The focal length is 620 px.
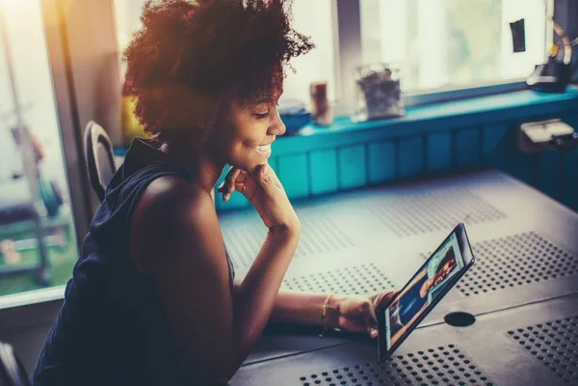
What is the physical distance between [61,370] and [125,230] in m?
0.29

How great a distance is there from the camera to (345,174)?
216cm

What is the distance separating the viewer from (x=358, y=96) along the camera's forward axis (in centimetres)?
224

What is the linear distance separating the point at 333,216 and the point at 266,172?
0.70 m

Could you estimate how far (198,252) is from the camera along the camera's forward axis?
3.20ft

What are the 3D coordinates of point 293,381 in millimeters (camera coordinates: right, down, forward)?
(7, 326, 1071)

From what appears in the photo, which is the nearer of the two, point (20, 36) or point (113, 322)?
point (113, 322)

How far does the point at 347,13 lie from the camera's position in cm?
223

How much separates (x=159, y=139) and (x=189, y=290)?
1.09 ft

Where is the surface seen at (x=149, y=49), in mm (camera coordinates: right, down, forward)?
(-242, -249, 1078)

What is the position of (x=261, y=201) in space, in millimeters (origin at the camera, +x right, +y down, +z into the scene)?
(-55, 17, 1251)

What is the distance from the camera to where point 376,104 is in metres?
2.21

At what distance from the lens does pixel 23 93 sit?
425 cm

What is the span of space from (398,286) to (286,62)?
22.7 inches

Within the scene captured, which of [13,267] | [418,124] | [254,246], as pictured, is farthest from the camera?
[13,267]

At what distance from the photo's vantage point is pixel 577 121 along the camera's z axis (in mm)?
2391

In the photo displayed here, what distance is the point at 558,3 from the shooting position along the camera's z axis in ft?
8.17

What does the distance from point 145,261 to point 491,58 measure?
6.50ft

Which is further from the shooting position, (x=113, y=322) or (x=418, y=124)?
(x=418, y=124)

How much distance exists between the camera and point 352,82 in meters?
2.33

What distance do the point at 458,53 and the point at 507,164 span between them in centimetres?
50

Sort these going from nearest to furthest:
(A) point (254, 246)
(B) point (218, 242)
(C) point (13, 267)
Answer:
(B) point (218, 242), (A) point (254, 246), (C) point (13, 267)
